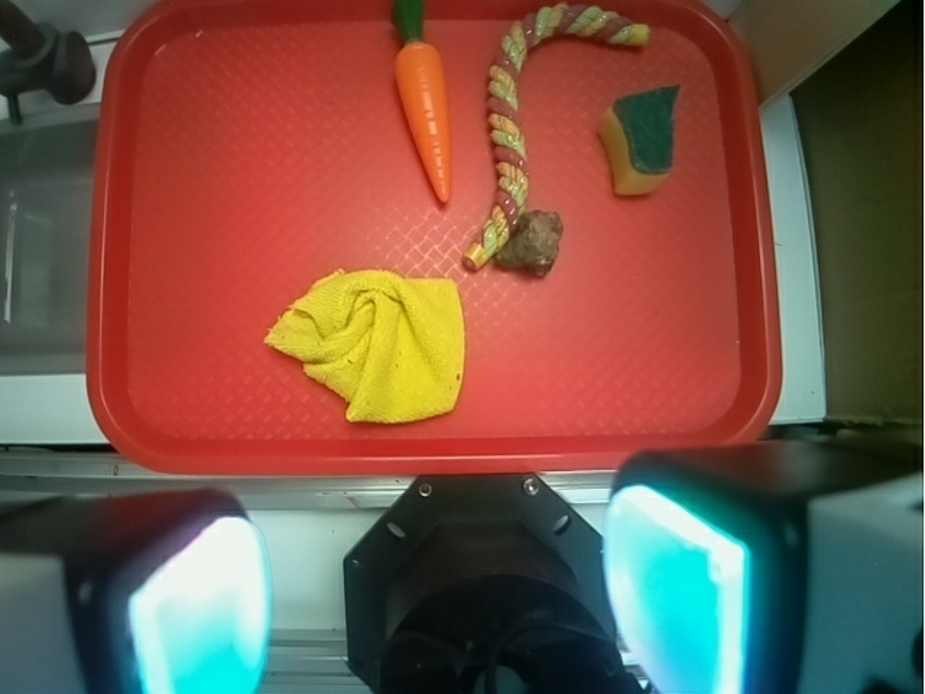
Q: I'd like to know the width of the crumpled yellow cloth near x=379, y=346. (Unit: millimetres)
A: Roughly 110 millimetres.
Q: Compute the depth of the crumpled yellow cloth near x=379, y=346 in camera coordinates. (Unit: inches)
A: Roughly 10.3 inches.
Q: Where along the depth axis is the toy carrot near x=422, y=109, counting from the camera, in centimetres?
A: Roughly 27.3 centimetres.
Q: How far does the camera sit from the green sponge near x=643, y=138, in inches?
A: Roughly 10.3 inches.
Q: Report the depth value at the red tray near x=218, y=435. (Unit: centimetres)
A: Roughly 27.8 centimetres.
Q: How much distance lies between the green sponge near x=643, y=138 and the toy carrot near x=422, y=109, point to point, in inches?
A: Roughly 5.0 inches.
